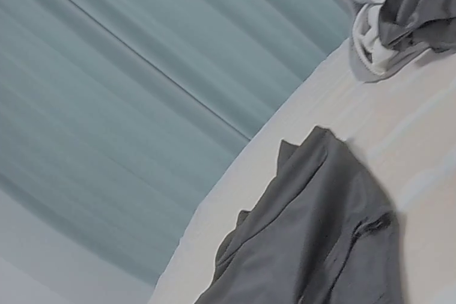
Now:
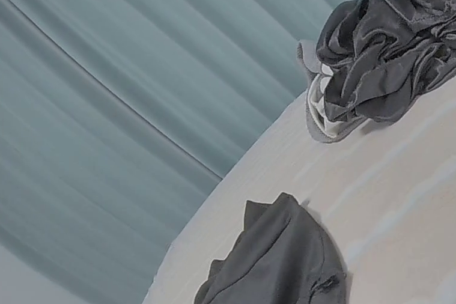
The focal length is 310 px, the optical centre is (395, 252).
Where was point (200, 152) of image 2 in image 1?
[230, 114]
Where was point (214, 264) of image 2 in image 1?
[241, 214]
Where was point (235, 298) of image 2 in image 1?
[263, 247]
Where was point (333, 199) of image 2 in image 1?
[385, 131]
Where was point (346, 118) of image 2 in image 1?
[400, 47]
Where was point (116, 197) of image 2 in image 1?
[144, 160]
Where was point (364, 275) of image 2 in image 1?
[440, 206]
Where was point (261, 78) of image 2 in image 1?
[294, 37]
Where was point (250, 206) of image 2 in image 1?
[284, 147]
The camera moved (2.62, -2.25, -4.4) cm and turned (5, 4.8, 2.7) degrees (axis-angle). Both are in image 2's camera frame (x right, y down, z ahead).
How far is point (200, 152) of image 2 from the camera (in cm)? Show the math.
In image 1: (230, 114)
Lens distortion: too large to triangulate
Depth by eye ≈ 140.3 cm
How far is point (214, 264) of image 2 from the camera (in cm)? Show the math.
In image 1: (241, 214)
Lens distortion: too large to triangulate
Depth by eye ≈ 37.1 cm
